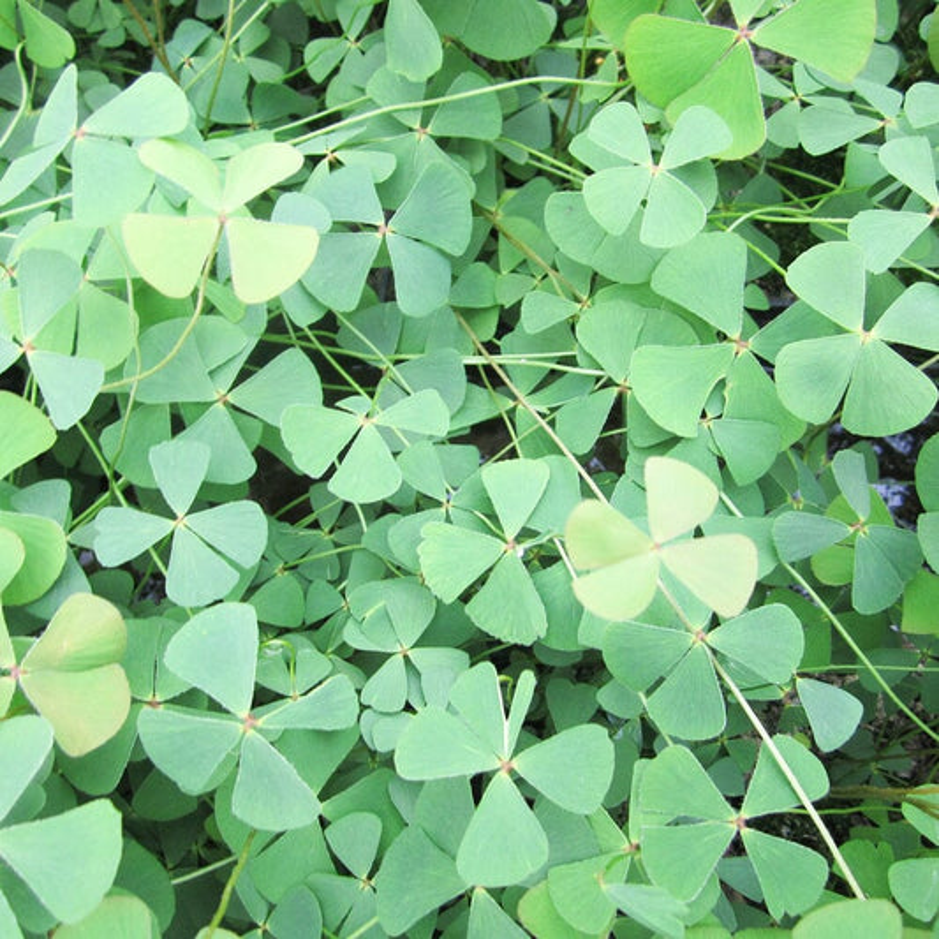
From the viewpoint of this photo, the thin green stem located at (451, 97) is 21cm away.
